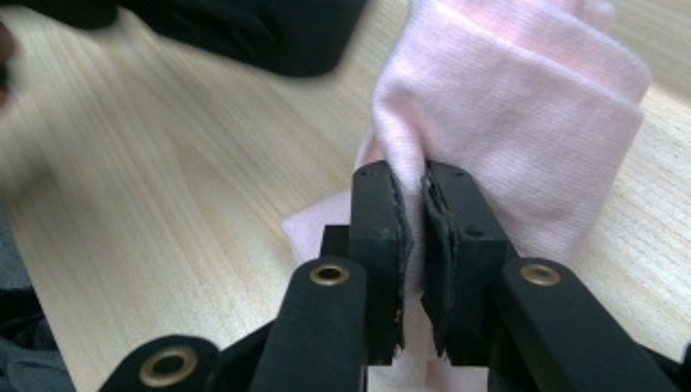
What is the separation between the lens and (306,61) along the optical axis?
100 millimetres

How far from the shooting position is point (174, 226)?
0.159 m

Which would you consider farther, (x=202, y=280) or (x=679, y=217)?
(x=202, y=280)

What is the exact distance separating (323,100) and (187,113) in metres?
0.054

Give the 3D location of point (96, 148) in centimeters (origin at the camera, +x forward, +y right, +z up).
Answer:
(18.4, -9.5, 1.9)

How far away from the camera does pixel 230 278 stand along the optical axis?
14.5 cm

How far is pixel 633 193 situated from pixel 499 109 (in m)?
0.061

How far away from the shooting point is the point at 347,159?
151 millimetres

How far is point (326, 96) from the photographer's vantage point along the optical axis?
164mm

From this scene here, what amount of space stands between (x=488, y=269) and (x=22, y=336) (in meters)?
0.212

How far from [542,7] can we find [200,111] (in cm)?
13.1

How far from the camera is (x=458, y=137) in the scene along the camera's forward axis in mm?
90

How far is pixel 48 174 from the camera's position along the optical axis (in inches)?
7.30

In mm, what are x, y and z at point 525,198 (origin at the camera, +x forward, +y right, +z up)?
(91, 35, 0)

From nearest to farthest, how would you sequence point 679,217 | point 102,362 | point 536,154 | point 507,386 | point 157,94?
point 507,386
point 536,154
point 679,217
point 102,362
point 157,94

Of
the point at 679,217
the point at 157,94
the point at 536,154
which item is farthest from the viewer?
the point at 157,94

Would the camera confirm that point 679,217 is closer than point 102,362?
Yes

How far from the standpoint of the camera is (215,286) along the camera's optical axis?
146 millimetres

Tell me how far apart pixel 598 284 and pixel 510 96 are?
2.37 inches

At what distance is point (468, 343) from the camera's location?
72 millimetres

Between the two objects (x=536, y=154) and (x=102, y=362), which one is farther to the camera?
(x=102, y=362)

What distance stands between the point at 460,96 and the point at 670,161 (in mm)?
75

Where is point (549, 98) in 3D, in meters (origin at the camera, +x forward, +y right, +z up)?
(0.082, 0.037, 0.018)
